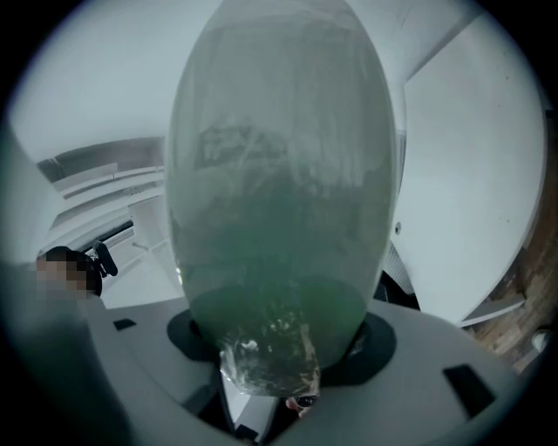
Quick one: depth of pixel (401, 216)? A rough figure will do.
21 inches
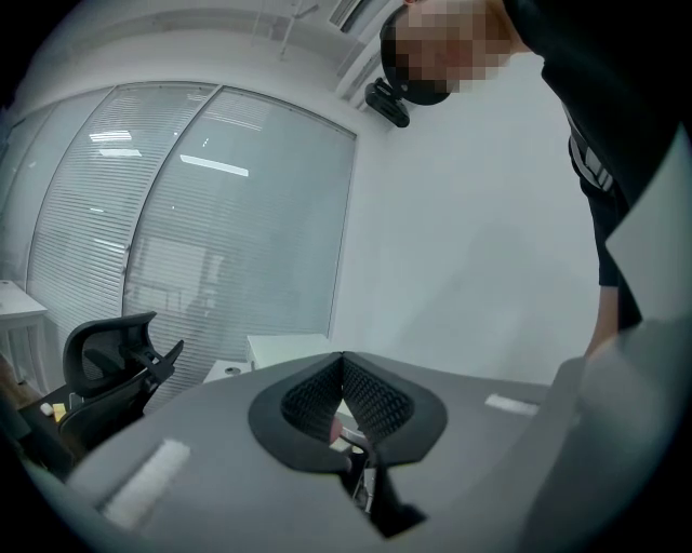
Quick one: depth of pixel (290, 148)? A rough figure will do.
33 inches
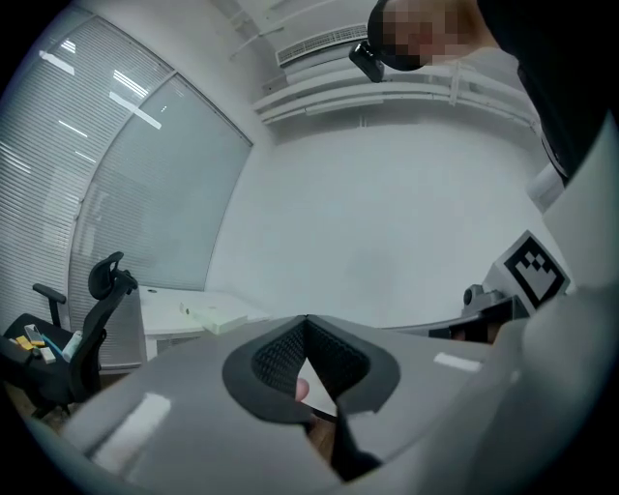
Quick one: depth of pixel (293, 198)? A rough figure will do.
53 inches
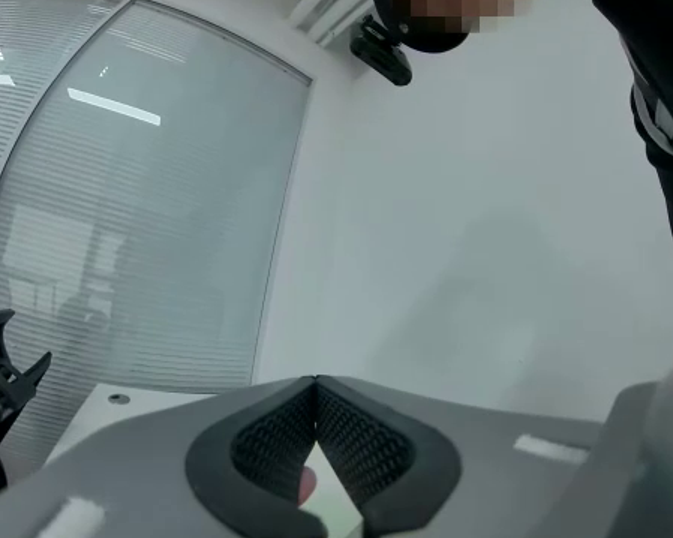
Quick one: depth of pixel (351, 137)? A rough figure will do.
46 inches
